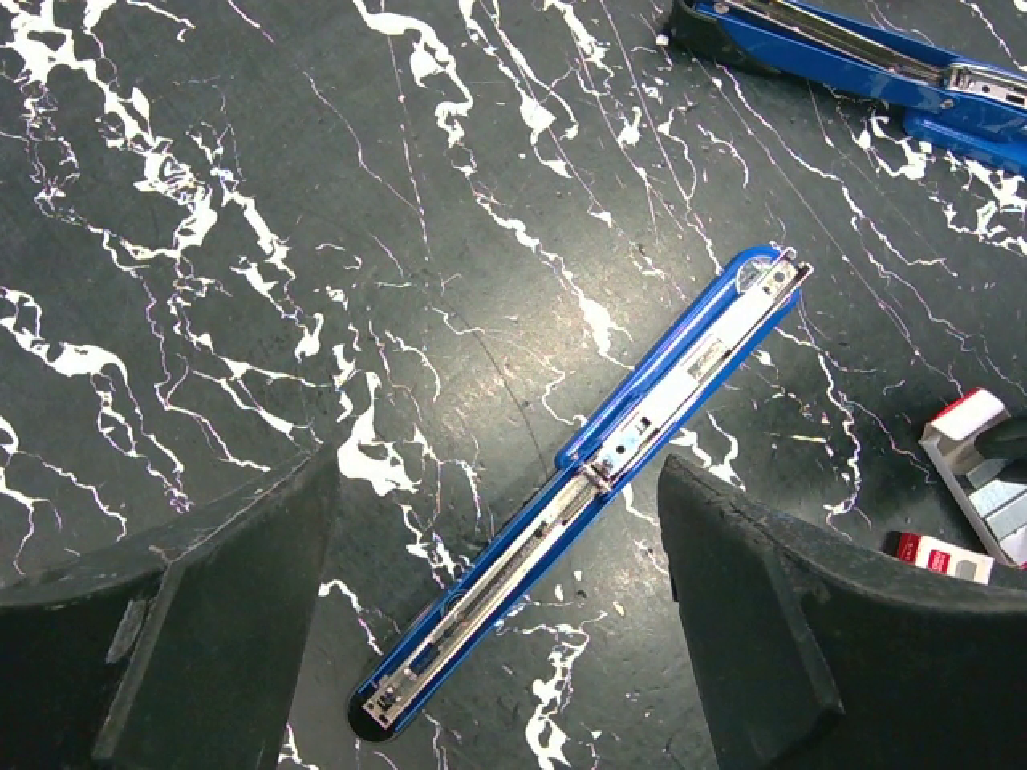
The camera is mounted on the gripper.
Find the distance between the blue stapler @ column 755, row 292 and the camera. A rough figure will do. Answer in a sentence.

Measured from the camera, the blue stapler @ column 755, row 292 is 283 mm away.

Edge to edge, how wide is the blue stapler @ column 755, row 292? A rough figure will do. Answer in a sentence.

A gripper closing on the blue stapler @ column 755, row 292 needs an opening of about 26 mm.

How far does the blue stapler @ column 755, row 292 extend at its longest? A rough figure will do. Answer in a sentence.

In real life, the blue stapler @ column 755, row 292 is about 284 mm long.

